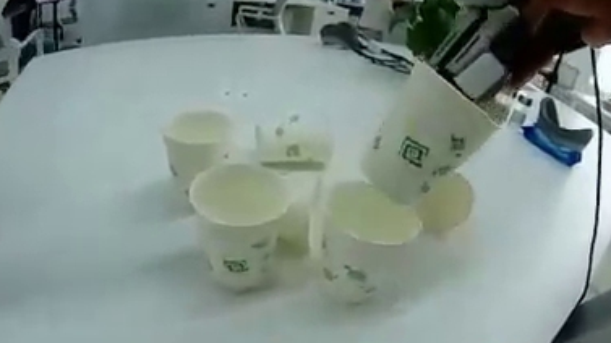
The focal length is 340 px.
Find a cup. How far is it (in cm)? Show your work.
Location: (239, 201)
Opposite edges: (231, 163), (259, 285)
Apparent span = sqrt((259 - 231)^2 + (285 - 163)^2) = 125 px
Actual span ≈ 9.7 cm
Depth = focal length * actual span / apparent span = 340 * 9.7 / 125 = 26.4 cm
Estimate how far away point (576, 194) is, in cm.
56.1
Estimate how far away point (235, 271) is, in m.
0.25
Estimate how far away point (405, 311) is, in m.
0.28
